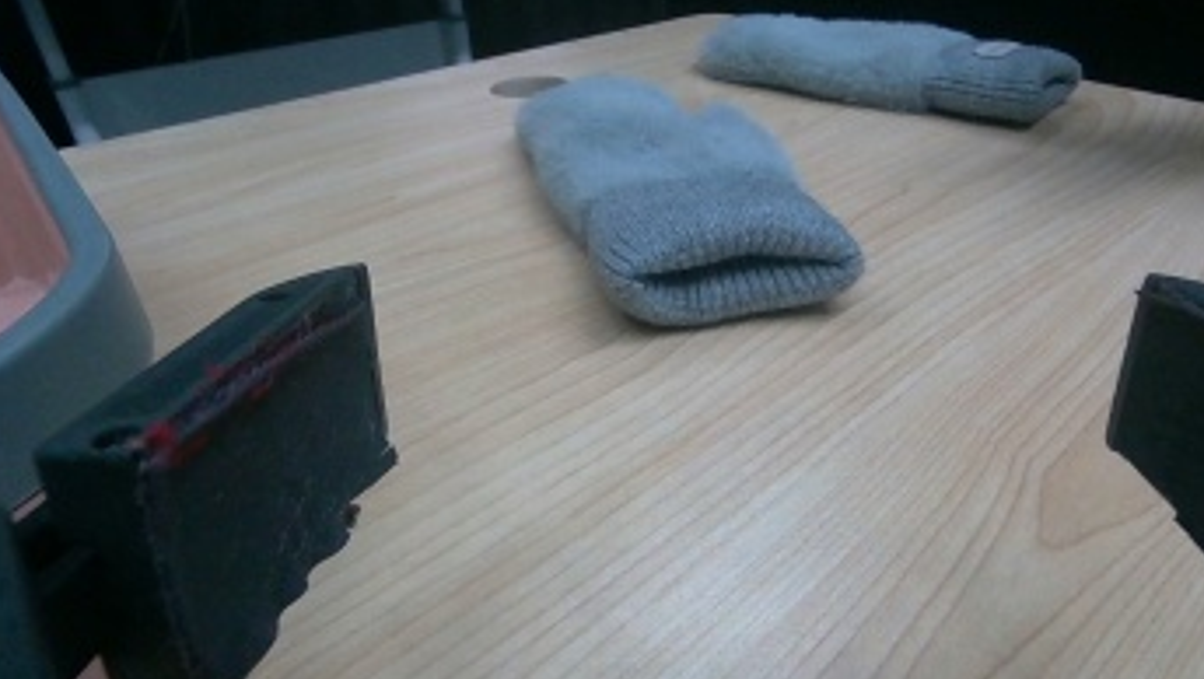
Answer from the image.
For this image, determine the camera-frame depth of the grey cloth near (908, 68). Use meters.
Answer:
0.415 meters
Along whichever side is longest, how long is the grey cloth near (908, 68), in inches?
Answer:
8.6 inches
